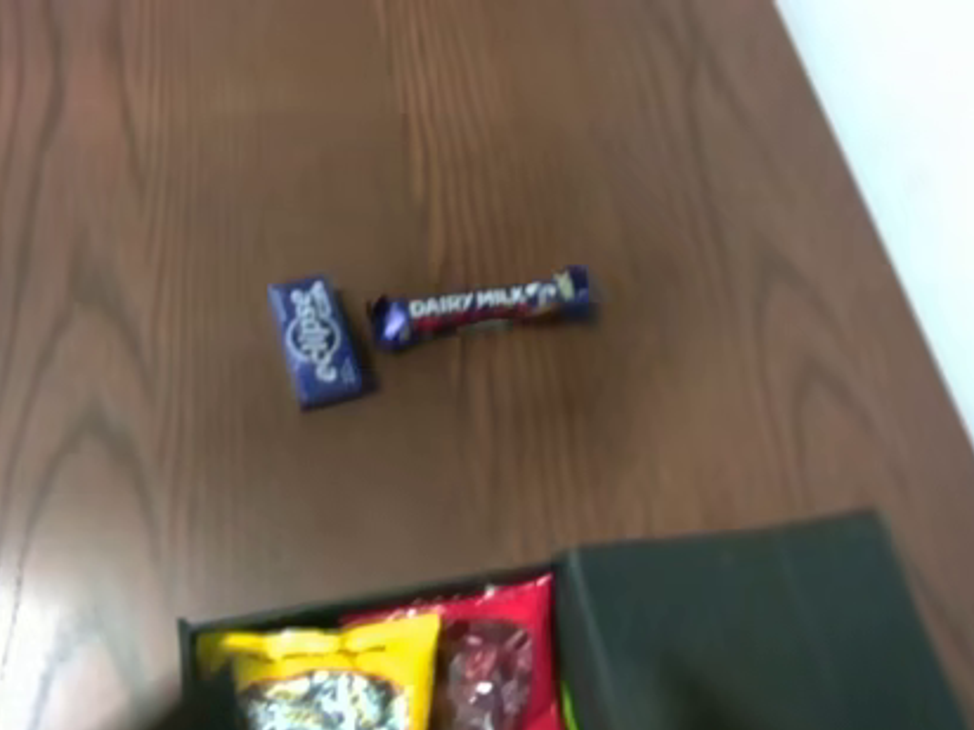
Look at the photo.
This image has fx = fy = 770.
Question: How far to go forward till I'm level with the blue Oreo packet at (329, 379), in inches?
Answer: 13.5

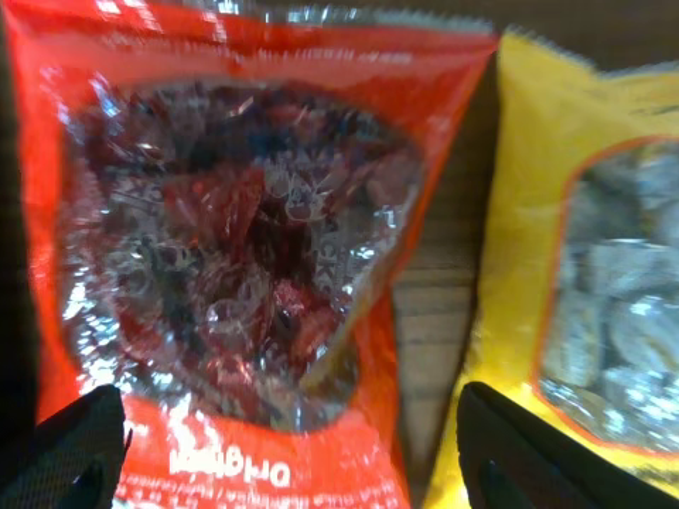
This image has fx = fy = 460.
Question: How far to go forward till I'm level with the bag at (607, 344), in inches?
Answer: 0.7

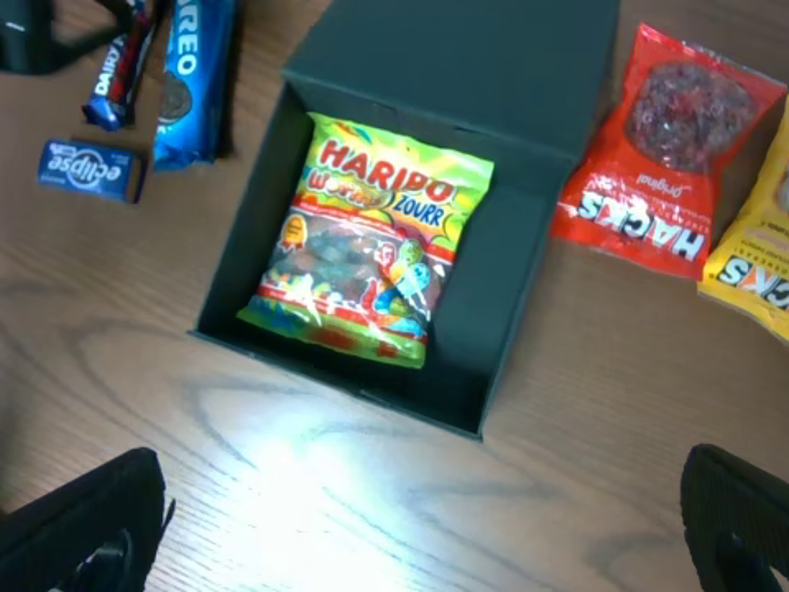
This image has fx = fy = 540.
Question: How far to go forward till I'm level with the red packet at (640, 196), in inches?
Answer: 11.7

